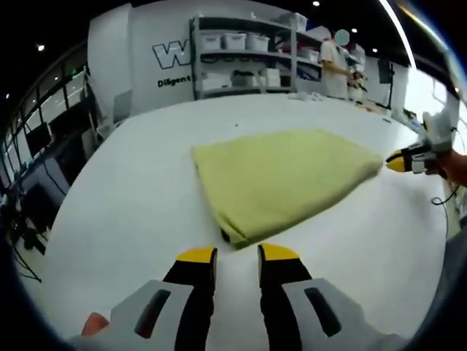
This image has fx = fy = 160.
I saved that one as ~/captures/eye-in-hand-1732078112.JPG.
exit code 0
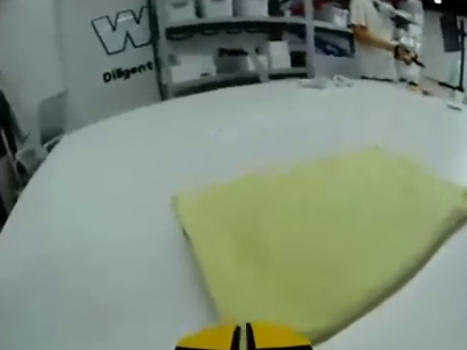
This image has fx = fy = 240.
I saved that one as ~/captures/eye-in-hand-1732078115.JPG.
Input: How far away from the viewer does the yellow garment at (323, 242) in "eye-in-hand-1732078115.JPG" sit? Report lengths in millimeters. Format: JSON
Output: {"estimate_mm": 205}
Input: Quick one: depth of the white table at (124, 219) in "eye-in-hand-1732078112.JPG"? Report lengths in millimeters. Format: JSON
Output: {"estimate_mm": 164}
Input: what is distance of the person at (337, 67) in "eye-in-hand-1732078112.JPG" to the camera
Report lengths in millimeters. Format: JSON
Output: {"estimate_mm": 1035}
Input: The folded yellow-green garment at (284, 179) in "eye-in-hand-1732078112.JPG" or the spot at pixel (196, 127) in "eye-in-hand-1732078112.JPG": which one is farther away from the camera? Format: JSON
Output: {"estimate": "spot at pixel (196, 127) in \"eye-in-hand-1732078112.JPG\""}
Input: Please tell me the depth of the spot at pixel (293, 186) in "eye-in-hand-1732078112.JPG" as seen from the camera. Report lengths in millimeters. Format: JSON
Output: {"estimate_mm": 197}
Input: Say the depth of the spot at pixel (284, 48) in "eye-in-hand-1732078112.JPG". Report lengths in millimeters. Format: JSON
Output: {"estimate_mm": 2148}
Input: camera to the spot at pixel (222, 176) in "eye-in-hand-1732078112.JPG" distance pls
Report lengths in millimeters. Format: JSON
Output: {"estimate_mm": 216}
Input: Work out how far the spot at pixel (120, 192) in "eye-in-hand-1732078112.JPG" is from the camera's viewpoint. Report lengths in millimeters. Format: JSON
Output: {"estimate_mm": 207}
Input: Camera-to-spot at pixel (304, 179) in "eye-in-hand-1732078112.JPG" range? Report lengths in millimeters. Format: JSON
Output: {"estimate_mm": 208}
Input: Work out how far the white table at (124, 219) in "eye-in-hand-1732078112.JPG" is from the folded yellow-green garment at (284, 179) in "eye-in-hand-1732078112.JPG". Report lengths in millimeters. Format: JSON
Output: {"estimate_mm": 230}
